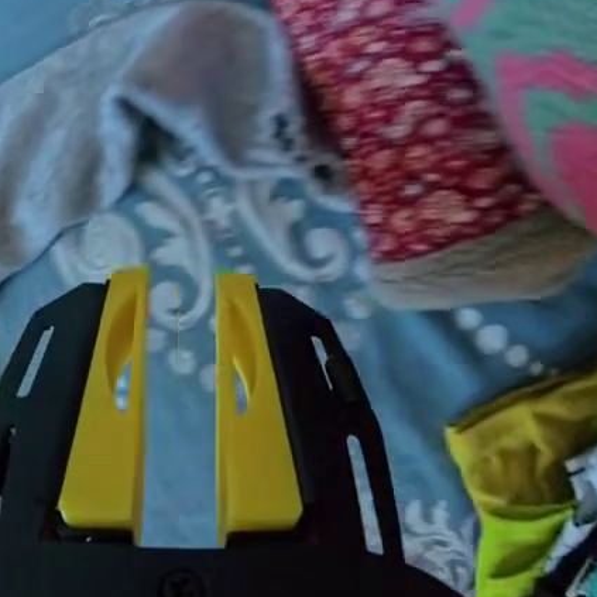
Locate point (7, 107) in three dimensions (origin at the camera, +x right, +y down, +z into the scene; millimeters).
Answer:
(-265, -185, 276)

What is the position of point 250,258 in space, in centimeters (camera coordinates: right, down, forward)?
(-3.4, -2.8, 28.2)

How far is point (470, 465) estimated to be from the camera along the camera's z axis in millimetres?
259

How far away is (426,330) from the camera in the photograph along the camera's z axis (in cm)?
27.9

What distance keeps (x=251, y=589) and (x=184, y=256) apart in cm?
26.2

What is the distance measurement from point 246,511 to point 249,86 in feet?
0.925

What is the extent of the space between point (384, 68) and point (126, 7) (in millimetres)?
257

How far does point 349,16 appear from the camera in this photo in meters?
0.189

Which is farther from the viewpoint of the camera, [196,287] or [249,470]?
[196,287]

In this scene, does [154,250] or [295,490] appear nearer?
[295,490]

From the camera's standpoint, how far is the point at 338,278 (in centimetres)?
28.0

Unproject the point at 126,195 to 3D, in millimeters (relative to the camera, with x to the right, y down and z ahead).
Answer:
(-134, -83, 285)

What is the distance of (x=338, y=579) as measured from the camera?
0.167 ft

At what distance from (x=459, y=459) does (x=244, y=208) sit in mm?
236

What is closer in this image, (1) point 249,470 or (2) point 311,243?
(1) point 249,470

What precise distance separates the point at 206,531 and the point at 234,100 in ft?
1.101

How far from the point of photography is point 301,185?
0.914 feet

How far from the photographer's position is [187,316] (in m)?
0.286

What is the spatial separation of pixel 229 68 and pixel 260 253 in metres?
0.142

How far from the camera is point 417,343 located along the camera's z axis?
27.9 cm

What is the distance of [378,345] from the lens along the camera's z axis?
0.279 metres
